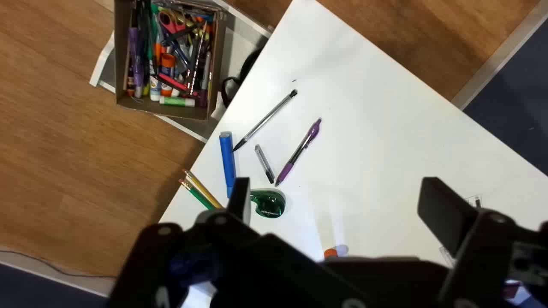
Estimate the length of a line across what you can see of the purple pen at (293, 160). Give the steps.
Physical span ~ 13.6 cm
Edge pixels: (276, 186), (321, 120)
Apparent span = sqrt((321 - 276)**2 + (186 - 120)**2) = 80 px
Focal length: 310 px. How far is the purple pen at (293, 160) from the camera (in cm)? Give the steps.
Depth = focal length * physical span / apparent span = 310 * 13.6 / 80 = 52.7 cm
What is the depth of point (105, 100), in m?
1.273
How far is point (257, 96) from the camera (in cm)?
48.7
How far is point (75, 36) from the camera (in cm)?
117.1
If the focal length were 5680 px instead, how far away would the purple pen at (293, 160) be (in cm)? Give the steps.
Depth = focal length * physical span / apparent span = 5680 * 13.6 / 80 = 965.6 cm
